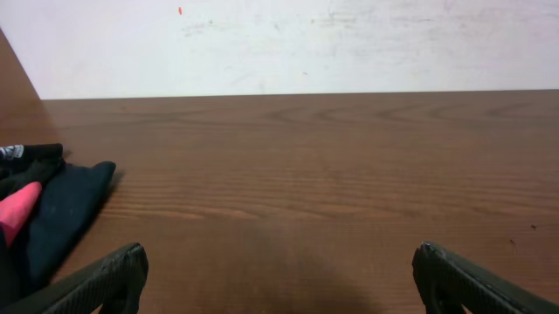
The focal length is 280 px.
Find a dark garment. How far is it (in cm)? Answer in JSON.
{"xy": [61, 219], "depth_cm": 29.5}
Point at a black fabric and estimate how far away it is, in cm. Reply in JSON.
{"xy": [31, 162], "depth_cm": 36.4}
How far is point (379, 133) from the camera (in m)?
0.46
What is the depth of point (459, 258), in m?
0.08
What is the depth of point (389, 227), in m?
0.30
